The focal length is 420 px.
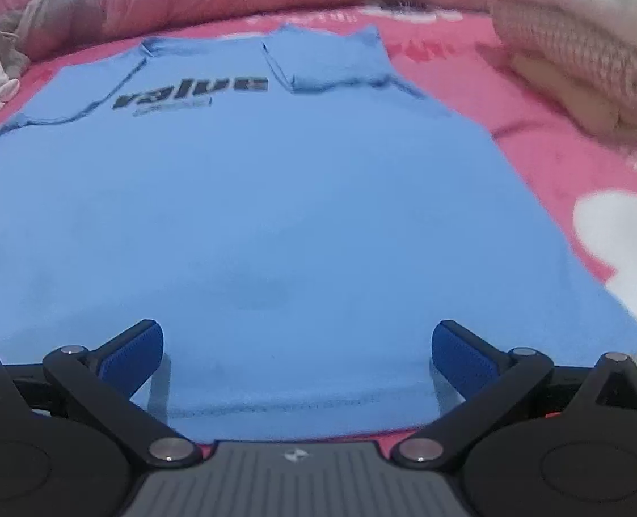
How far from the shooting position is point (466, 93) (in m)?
0.413

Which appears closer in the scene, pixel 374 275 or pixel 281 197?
pixel 374 275

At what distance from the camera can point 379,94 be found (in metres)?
0.380

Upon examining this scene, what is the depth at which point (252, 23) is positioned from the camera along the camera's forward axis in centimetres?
63.7

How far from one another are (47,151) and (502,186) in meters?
0.366

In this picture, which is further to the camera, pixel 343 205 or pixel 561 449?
pixel 343 205

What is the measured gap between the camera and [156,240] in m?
0.203

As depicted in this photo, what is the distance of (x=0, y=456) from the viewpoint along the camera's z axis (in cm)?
4.6

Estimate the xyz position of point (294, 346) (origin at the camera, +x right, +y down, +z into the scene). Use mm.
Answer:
(-9, 34, 160)

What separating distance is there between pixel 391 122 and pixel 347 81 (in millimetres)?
111

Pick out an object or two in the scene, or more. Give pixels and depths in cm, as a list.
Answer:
- light blue T-shirt (254, 204): 22.4 cm

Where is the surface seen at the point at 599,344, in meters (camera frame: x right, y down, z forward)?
(0.126, 0.040, 0.156)

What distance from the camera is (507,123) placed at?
336 mm

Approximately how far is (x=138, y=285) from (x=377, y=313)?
106 millimetres

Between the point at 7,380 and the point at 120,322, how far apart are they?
10.0 cm

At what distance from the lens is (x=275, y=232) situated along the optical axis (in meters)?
0.205

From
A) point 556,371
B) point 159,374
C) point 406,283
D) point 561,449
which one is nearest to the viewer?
point 561,449

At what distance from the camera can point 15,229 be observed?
0.709ft
